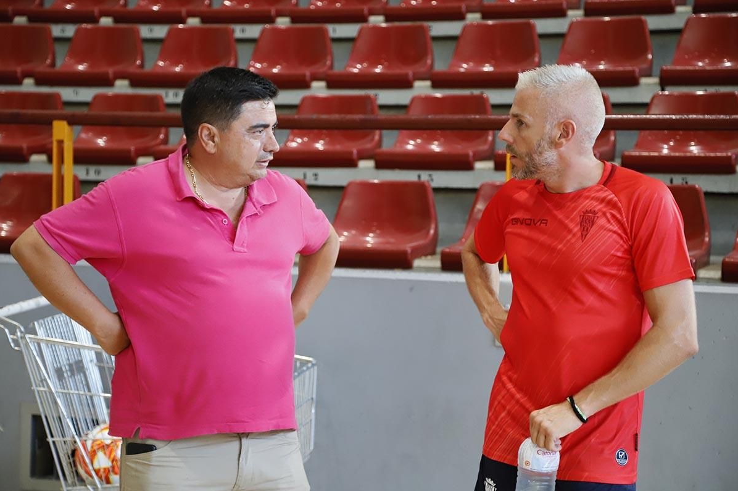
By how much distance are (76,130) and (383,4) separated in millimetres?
2372

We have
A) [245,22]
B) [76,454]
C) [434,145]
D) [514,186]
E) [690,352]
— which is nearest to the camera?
[690,352]

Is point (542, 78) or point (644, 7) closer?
point (542, 78)

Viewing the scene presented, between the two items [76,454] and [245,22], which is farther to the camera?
[245,22]

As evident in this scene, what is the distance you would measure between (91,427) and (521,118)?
170 centimetres

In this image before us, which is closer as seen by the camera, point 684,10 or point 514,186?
point 514,186

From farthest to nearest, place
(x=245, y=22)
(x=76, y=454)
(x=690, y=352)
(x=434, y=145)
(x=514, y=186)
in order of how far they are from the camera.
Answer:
(x=245, y=22), (x=434, y=145), (x=76, y=454), (x=514, y=186), (x=690, y=352)

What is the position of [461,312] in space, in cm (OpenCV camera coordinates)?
(33, 24, 314)

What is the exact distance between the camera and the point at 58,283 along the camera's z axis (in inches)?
72.5

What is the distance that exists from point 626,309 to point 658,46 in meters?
4.27

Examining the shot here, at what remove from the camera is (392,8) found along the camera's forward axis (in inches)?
241

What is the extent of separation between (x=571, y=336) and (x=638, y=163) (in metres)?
2.68

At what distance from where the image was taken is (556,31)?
18.7 ft

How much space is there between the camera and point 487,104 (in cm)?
482

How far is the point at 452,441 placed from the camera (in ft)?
10.4

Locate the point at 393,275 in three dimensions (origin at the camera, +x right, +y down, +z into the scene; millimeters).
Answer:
(91, 110, 3244)

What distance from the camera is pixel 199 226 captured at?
1.83 metres

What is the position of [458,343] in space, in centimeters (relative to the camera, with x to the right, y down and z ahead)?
(31, 34, 313)

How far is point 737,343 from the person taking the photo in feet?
9.32

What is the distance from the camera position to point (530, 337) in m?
1.83

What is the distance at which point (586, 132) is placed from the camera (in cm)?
180

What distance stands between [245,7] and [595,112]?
511 centimetres

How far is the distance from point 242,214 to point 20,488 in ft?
6.70
